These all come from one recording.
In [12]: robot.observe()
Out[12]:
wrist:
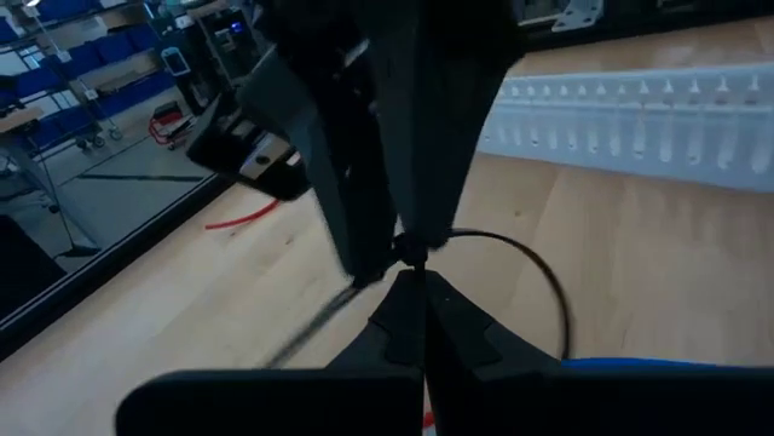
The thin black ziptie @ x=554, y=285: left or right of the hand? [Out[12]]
right
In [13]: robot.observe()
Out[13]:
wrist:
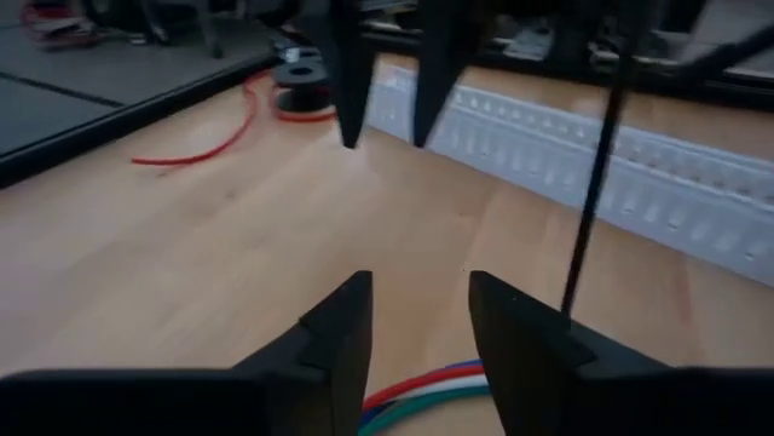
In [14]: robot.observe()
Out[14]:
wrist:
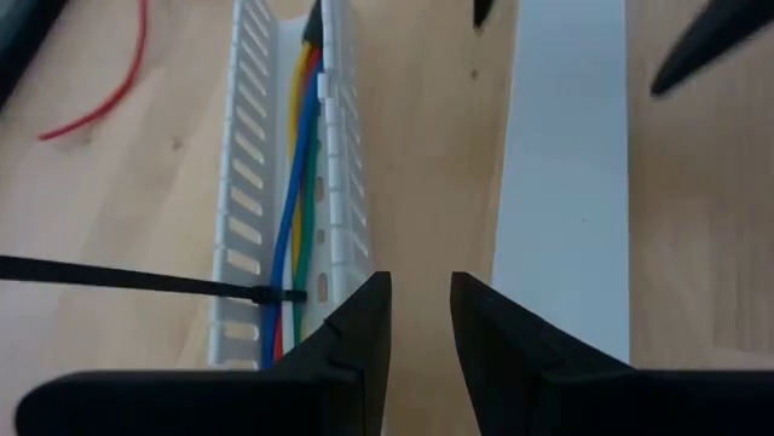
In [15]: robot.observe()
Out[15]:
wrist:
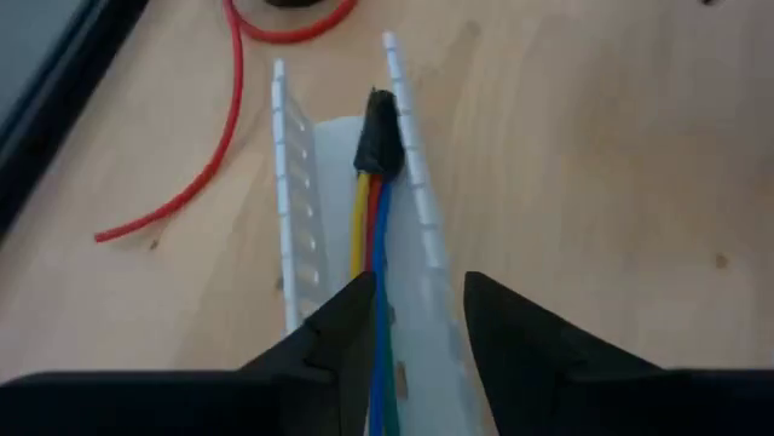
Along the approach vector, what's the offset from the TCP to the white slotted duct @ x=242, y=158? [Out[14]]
3.7 inches
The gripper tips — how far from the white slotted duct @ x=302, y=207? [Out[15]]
3.0 inches
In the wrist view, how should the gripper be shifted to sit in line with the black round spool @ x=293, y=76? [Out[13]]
4.5 inches to the left, 2.3 inches up
